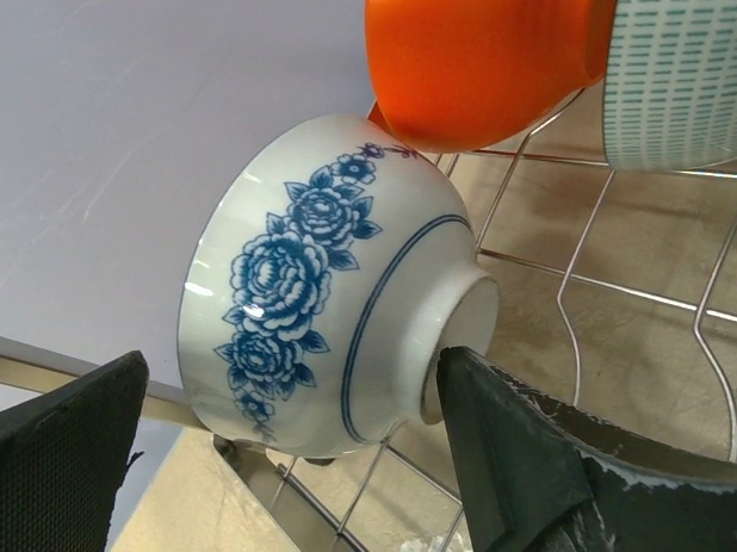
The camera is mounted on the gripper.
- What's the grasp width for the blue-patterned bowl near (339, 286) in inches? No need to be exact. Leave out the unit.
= 3
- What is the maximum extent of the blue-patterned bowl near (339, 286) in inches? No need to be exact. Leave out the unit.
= 4
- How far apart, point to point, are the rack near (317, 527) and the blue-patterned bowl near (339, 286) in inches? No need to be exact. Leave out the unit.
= 4
